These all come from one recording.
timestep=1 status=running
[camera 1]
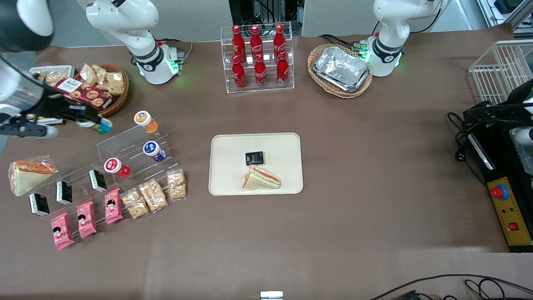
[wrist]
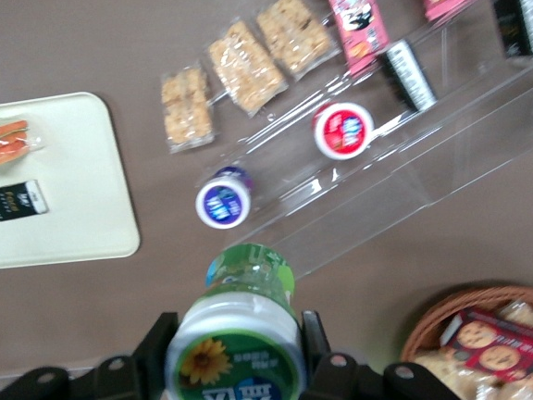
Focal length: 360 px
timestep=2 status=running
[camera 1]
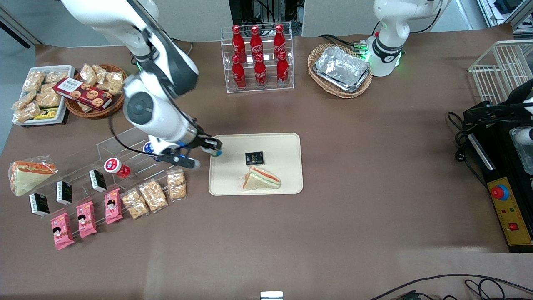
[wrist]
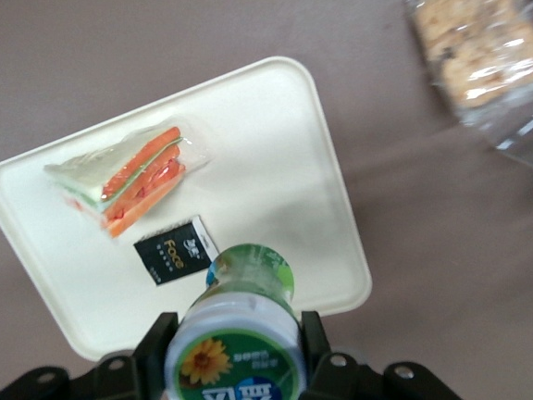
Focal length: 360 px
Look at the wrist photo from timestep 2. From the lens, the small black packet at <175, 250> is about 36 centimetres away.
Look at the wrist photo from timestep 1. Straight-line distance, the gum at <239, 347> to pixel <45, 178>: 57 centimetres.
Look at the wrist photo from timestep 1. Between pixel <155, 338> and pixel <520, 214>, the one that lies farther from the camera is pixel <520, 214>.
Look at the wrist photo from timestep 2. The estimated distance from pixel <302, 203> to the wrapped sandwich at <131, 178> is 16 centimetres.
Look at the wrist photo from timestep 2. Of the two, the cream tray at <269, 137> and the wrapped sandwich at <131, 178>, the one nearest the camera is the wrapped sandwich.
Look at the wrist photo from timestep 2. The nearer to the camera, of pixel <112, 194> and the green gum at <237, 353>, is the green gum at <237, 353>.
